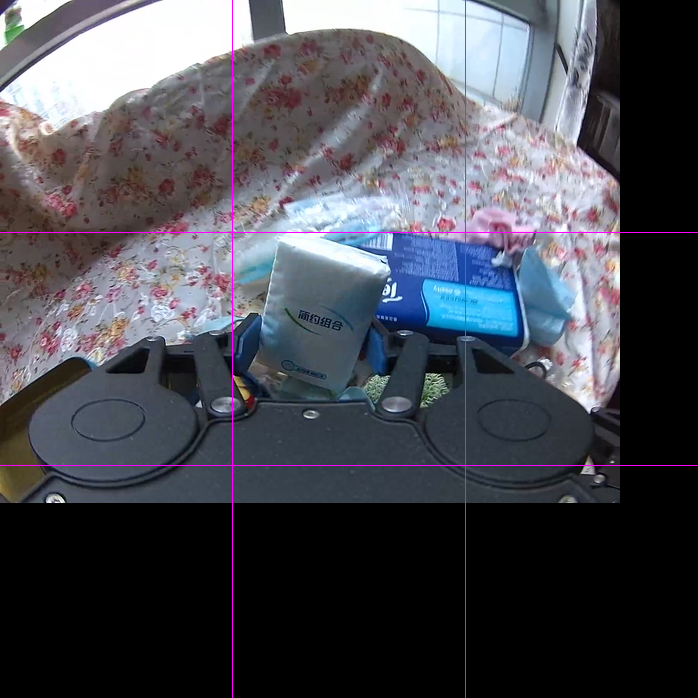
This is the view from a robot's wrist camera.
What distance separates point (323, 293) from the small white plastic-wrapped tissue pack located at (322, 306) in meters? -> 0.005 m
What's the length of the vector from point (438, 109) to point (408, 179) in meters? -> 0.185 m
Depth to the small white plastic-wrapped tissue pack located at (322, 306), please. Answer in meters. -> 0.116 m
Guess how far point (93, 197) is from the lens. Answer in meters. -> 0.303 m
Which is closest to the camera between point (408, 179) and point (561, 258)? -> point (561, 258)
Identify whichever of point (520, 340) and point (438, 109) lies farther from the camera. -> point (438, 109)
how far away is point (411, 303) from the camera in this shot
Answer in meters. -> 0.181 m
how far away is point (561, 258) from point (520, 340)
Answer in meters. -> 0.195 m
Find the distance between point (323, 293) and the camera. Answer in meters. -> 0.115 m
